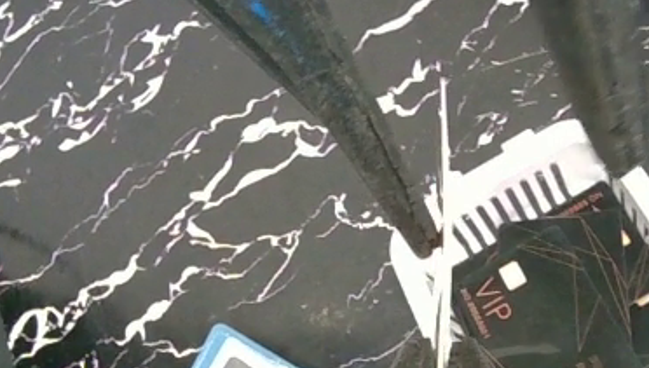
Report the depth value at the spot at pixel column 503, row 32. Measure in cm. 38.8
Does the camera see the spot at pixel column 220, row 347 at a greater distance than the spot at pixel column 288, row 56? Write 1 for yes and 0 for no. 1
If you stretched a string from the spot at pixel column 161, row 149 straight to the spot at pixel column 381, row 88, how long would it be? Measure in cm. 13.7
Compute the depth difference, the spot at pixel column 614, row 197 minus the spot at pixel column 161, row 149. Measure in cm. -15.0
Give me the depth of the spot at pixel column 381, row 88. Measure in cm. 40.9
